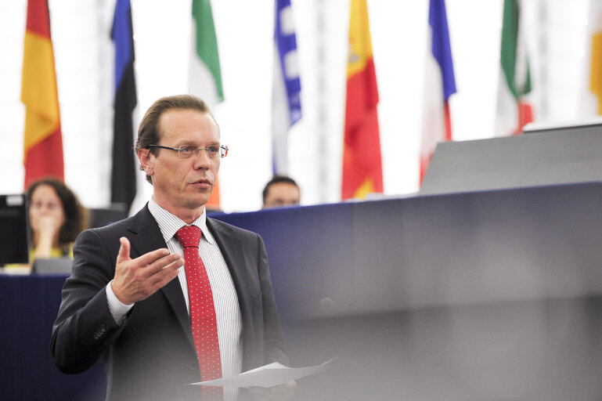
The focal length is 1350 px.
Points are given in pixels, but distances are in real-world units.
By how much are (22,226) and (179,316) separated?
153 inches

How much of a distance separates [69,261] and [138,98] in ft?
23.9

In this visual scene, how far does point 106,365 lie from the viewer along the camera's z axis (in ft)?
11.6

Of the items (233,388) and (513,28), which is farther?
(513,28)

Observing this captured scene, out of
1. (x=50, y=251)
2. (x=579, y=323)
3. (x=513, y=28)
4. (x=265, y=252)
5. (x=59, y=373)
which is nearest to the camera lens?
(x=579, y=323)

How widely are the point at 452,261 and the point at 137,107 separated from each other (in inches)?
377

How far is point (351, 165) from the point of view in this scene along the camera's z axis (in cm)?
1264

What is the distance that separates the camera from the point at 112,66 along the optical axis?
13195mm

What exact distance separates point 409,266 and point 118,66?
9479mm

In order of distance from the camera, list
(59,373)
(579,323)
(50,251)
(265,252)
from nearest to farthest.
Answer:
1. (579,323)
2. (265,252)
3. (59,373)
4. (50,251)

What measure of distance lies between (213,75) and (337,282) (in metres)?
8.98

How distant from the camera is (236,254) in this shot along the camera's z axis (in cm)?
386

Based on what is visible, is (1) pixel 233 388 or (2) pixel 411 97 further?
(2) pixel 411 97

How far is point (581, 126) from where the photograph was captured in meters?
4.34

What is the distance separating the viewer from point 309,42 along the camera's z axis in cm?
1464

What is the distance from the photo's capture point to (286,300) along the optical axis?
454 centimetres

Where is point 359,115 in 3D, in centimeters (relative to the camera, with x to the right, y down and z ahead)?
(56, -80, 1274)

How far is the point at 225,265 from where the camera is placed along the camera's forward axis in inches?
148

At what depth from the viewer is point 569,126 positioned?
438cm

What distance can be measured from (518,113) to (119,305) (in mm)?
9818

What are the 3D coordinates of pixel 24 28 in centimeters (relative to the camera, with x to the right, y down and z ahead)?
(-280, -174, 1366)

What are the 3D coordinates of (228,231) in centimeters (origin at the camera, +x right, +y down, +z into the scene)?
(-21, 9, 398)

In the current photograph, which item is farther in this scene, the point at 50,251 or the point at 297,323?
the point at 50,251
